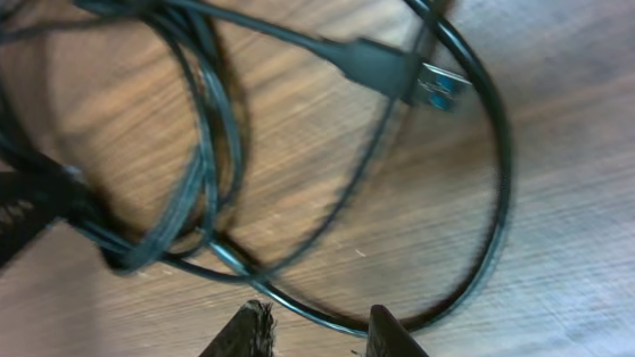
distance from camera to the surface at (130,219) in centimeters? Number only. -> 19.8
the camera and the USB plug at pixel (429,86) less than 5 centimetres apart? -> No
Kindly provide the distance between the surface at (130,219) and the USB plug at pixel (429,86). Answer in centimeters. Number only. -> 16.6
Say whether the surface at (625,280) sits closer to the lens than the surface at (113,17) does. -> Yes
